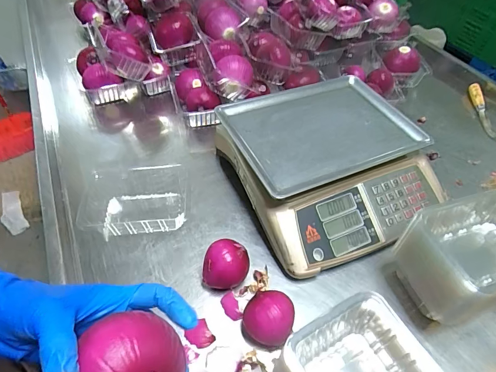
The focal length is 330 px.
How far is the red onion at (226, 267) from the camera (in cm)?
50.2
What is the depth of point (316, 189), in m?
0.573
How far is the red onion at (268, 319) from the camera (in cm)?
45.9
